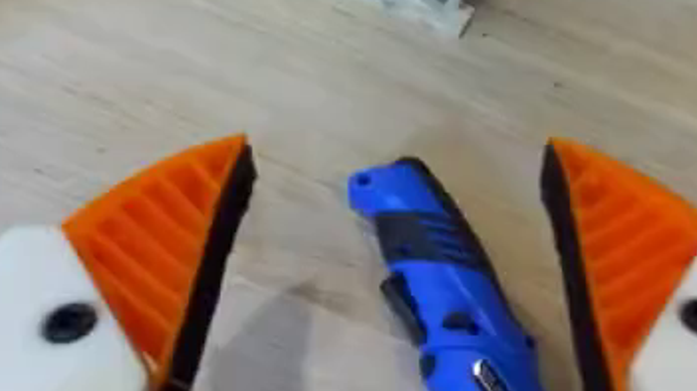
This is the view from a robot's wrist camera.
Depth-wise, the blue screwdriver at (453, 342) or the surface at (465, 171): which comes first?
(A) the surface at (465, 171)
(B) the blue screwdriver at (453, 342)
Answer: (B) the blue screwdriver at (453, 342)
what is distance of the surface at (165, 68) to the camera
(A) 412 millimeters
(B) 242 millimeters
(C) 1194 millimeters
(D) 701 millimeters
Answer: (A) 412 millimeters
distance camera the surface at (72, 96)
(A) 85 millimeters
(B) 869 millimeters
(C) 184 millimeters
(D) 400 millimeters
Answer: (D) 400 millimeters
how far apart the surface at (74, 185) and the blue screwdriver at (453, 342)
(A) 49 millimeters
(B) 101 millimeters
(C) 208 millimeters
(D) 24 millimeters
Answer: (C) 208 millimeters
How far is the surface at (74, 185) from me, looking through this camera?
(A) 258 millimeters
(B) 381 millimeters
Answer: (B) 381 millimeters
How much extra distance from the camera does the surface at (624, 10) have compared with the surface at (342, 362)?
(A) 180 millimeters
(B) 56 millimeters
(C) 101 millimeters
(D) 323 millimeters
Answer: (C) 101 millimeters
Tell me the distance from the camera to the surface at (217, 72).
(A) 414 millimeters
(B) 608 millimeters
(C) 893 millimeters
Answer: (A) 414 millimeters
